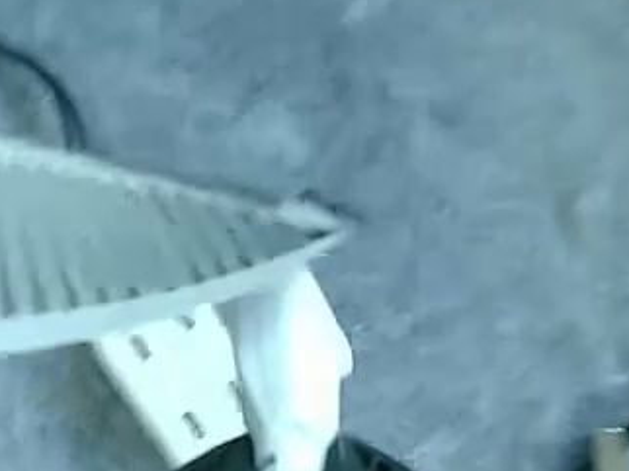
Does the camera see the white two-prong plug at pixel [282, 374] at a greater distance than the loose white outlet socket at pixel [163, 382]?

no

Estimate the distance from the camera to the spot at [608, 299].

22.1 cm

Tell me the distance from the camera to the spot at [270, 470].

11.5 cm

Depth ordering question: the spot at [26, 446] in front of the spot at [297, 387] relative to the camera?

no

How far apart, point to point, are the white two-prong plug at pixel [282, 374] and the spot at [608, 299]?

12.7 cm

